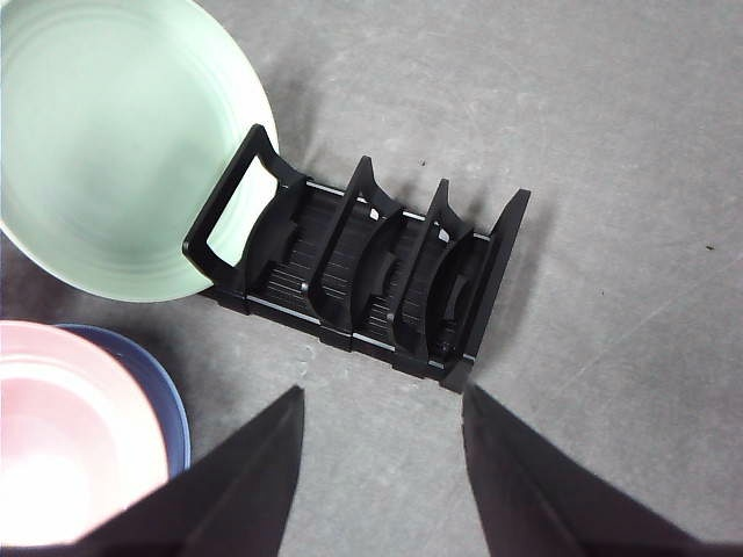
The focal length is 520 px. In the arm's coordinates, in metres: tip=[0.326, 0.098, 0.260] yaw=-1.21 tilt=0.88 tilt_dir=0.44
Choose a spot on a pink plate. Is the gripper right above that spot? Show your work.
Pink plate: at (81, 438)
Spot straight below the gripper: (414, 506)
Error right in the image ≈ -0.212 m
Error up in the image ≈ 0.038 m
Image right, in the arm's axes = (cos(yaw), sin(yaw)) = (cos(-1.21), sin(-1.21)) = (0.353, -0.936)
Image up, in the arm's axes = (-sin(yaw), cos(yaw)) = (0.936, 0.353)
Move = error right * image right + error up * image up = -0.212 * (0.353, -0.936) + 0.038 * (0.936, 0.353) = (-0.039, 0.212) m
Goal = tip + move = (0.326, 0.098) + (-0.039, 0.212) = (0.287, 0.310) m
Length of the move = sqrt((-0.039)^2 + 0.212^2) = 0.216 m
Lined up (within 0.02 m)? 0.216 >= 0.02, so no
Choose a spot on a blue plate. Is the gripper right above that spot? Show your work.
Blue plate: at (135, 359)
Spot straight below the gripper: (414, 506)
Error right in the image ≈ -0.180 m
Error up in the image ≈ 0.086 m
Image right, in the arm's axes = (cos(yaw), sin(yaw)) = (cos(-1.21), sin(-1.21)) = (0.353, -0.936)
Image up, in the arm's axes = (-sin(yaw), cos(yaw)) = (0.936, 0.353)
Move = error right * image right + error up * image up = -0.180 * (0.353, -0.936) + 0.086 * (0.936, 0.353) = (0.017, 0.199) m
Goal = tip + move = (0.326, 0.098) + (0.017, 0.199) = (0.343, 0.297) m
Length of the move = sqrt(0.017^2 + 0.199^2) = 0.200 m
Lined up (within 0.02 m)? 0.200 >= 0.02, so no
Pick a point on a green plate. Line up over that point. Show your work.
Green plate: at (132, 99)
Spot straight below the gripper: (414, 506)
Error right in the image ≈ -0.175 m
Error up in the image ≈ 0.234 m
Image right, in the arm's axes = (cos(yaw), sin(yaw)) = (cos(-1.21), sin(-1.21)) = (0.353, -0.936)
Image up, in the arm's axes = (-sin(yaw), cos(yaw)) = (0.936, 0.353)
Move = error right * image right + error up * image up = -0.175 * (0.353, -0.936) + 0.234 * (0.936, 0.353) = (0.157, 0.246) m
Goal = tip + move = (0.326, 0.098) + (0.157, 0.246) = (0.483, 0.344) m
Length of the move = sqrt(0.157^2 + 0.246^2) = 0.292 m
Already lined up (within 0.02 m)? 0.292 >= 0.02, so no
